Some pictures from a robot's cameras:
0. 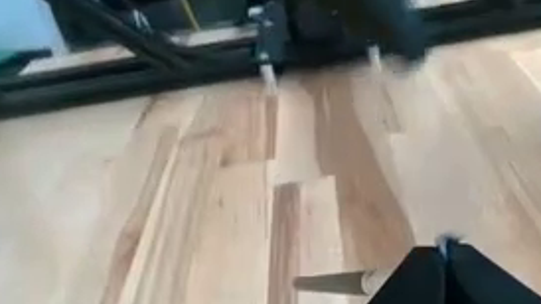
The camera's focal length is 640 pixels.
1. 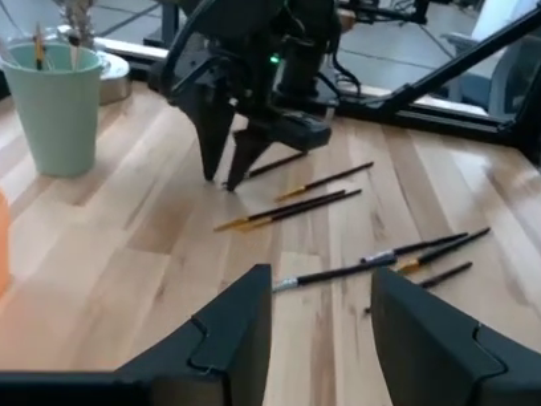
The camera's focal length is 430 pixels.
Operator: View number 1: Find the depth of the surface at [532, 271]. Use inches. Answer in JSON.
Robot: {"result_in": 16.1}
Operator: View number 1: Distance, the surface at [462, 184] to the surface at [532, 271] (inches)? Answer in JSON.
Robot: {"result_in": 6.6}
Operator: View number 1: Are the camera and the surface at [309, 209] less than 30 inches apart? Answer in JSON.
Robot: {"result": true}
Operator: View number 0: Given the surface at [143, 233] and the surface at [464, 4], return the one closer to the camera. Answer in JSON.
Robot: {"result": "surface at [143, 233]"}
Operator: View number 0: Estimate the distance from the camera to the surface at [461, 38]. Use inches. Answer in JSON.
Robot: {"result_in": 25.1}
